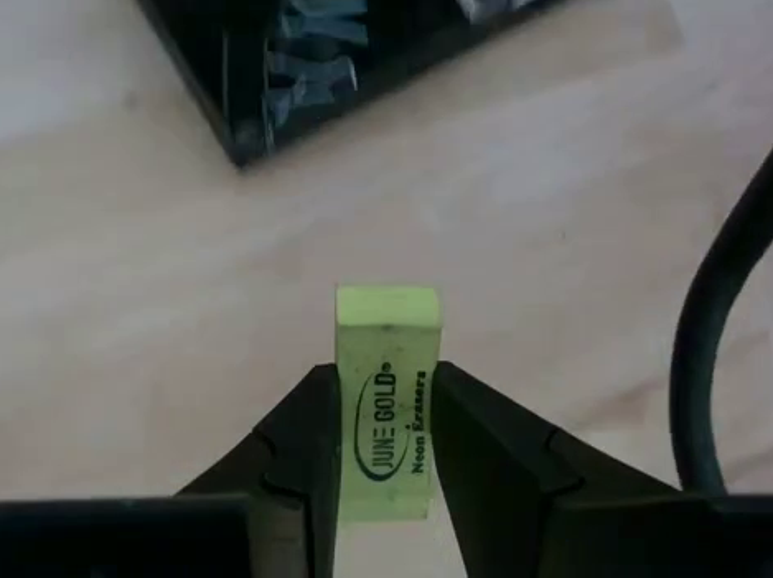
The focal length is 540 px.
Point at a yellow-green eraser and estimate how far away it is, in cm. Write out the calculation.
Location: (388, 315)
Endpoints: (388, 287), (388, 519)
Size in the image = 519 - 287 = 232 px
True size: about 4.3 cm
Depth = focal length * true size / size in the image = 540 * 4.3 / 232 = 10.0 cm
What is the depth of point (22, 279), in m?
0.206
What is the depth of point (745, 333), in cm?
23.6
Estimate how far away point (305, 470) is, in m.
0.064
